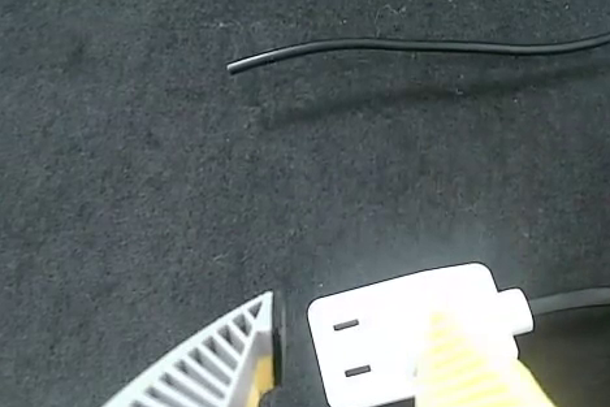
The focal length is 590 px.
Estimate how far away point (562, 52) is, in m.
0.184
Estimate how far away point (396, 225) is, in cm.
17.4
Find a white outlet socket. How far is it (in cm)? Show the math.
Pixel: (375, 336)
Opposite edges: (317, 360), (529, 304)
Size in pixels = √((529 − 317)² + (360 − 304)²) = 219 px
Real size ≈ 4.9 cm
Distance = focal length × real size ÷ size in pixels = 590 × 4.9 ÷ 219 = 13.2 cm
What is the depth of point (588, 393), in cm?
15.6
